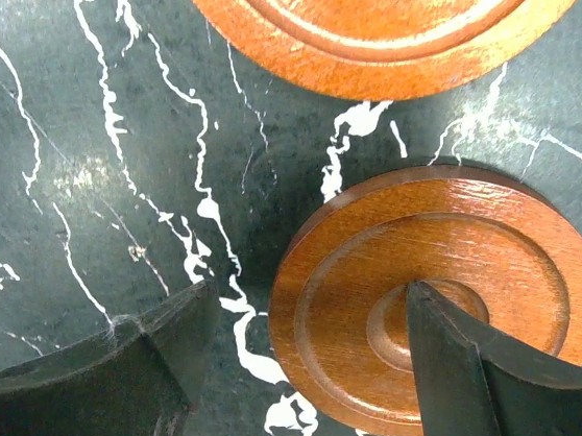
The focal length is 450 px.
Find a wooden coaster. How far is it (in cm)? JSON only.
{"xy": [446, 225], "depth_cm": 13.5}
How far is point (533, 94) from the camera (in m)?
0.12
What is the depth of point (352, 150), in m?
0.13
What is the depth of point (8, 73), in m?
0.13
